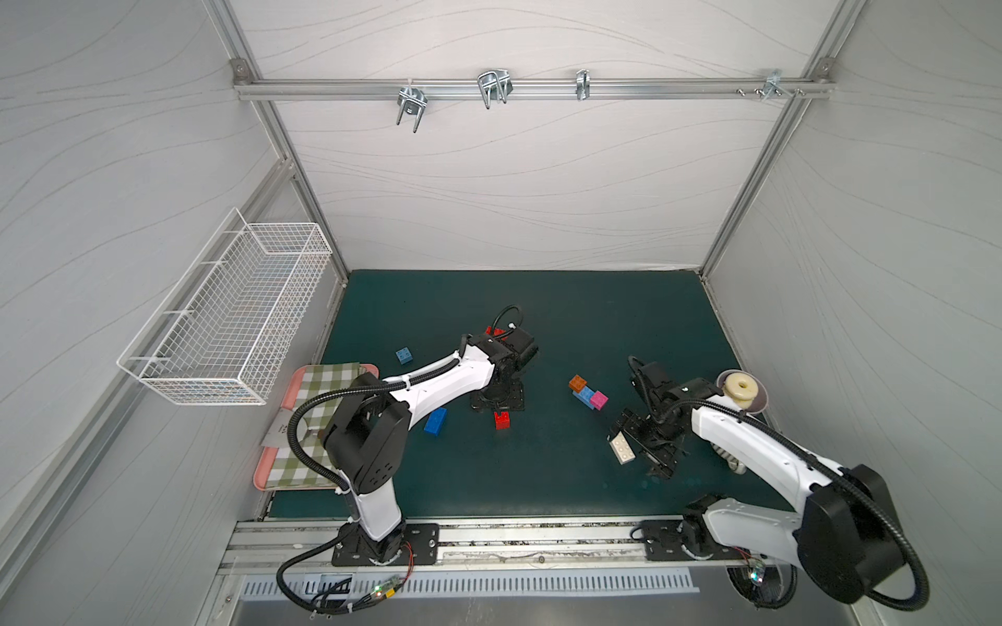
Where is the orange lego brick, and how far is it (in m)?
(576, 383), 0.943 m
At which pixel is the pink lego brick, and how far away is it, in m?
(598, 399), 0.920 m
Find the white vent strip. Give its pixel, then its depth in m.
(254, 587), 0.707 m
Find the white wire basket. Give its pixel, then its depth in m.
(213, 339), 0.678 m
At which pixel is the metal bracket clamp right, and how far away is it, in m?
(773, 84), 0.785 m
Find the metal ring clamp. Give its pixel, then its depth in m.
(583, 87), 0.798 m
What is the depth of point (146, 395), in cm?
56.6
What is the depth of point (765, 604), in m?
0.683
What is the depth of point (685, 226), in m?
1.165
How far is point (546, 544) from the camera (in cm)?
76.0
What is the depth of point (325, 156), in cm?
95.9
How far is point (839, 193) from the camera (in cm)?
78.0
